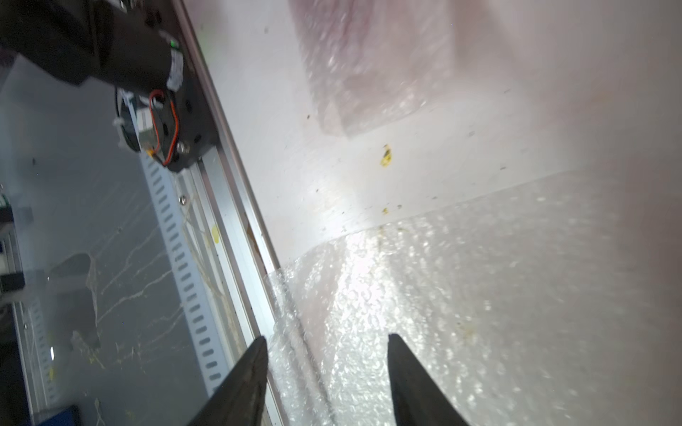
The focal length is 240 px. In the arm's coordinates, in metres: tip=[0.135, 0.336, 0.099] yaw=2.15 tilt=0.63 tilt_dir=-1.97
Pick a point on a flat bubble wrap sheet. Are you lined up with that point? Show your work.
Flat bubble wrap sheet: pixel (460, 295)
Where the gripper would land, going straight down: (379, 291)
Error right in the picture ≈ 0.054 m
Error up in the picture ≈ 0.003 m
Picture right, in the arm's axes = (cos(yaw), sin(yaw)) = (cos(2.15), sin(2.15)) = (-0.547, 0.837)
Picture up, in the arm's axes = (-sin(yaw), cos(yaw)) = (-0.837, -0.547)
Move = error right × picture right + error up × picture up = 0.054 × (-0.547, 0.837) + 0.003 × (-0.837, -0.547) = (-0.032, 0.044) m
New position = tip + move = (0.135, 0.336) + (-0.032, 0.044) = (0.103, 0.380) m
Distance to move = √((-0.032)² + 0.044²) = 0.054 m
Lined up (within 0.02 m)? 0.054 ≥ 0.02, so no
